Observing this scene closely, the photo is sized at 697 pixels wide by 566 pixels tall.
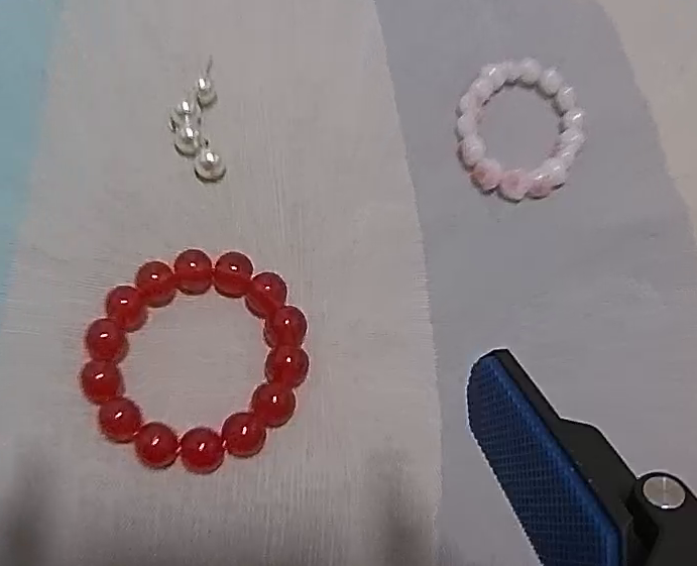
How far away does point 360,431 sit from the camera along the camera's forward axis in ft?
0.661

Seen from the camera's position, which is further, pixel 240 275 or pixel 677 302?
pixel 677 302

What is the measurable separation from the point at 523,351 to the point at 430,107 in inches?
4.40

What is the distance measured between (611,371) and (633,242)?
63mm

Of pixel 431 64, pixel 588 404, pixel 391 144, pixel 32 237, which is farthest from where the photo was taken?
pixel 431 64

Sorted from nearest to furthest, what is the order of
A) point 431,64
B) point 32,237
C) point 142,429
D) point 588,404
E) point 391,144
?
1. point 142,429
2. point 32,237
3. point 588,404
4. point 391,144
5. point 431,64

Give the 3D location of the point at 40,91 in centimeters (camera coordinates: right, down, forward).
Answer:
(-12.5, -7.7, 22.3)

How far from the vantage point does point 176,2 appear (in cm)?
25.7

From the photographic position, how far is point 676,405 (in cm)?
23.1

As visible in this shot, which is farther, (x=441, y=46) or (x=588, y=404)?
(x=441, y=46)

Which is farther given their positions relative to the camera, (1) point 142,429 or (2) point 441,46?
(2) point 441,46

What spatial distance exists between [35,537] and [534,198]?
227 millimetres

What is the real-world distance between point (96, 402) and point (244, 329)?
0.055 meters

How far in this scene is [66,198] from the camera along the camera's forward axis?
20.8cm

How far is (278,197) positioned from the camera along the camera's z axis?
0.228m

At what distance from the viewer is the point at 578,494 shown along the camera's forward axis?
80 mm

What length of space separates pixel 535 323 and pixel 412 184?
73 millimetres

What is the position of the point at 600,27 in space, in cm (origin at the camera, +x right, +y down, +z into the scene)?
(15.3, -13.9, 32.0)

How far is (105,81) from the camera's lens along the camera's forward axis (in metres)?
0.232

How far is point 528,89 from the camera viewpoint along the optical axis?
283 mm

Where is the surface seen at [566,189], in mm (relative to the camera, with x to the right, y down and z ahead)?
(98, -38, 262)

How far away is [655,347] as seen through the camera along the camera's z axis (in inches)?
9.45

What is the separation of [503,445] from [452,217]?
14.7 cm
